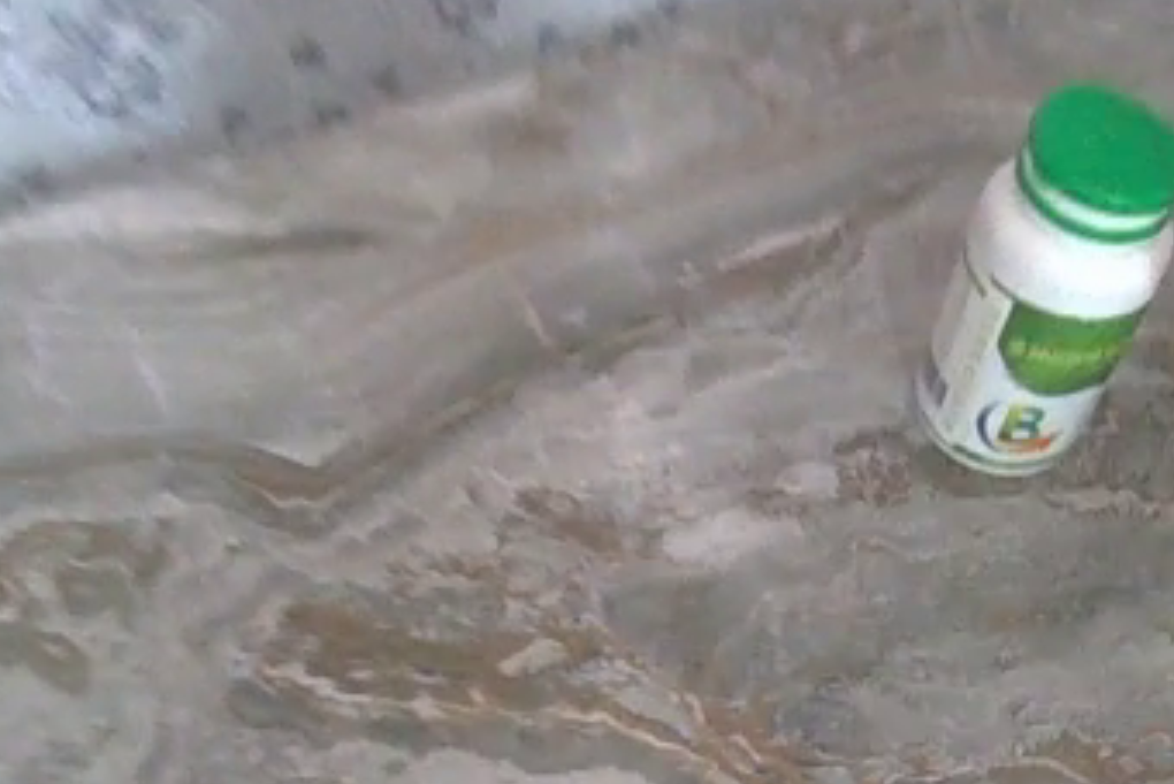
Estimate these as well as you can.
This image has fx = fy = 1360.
Tell me if the green-capped bottle is wider than 9 centimetres. True or false?
False

wondering how long the green-capped bottle is
11.3 centimetres

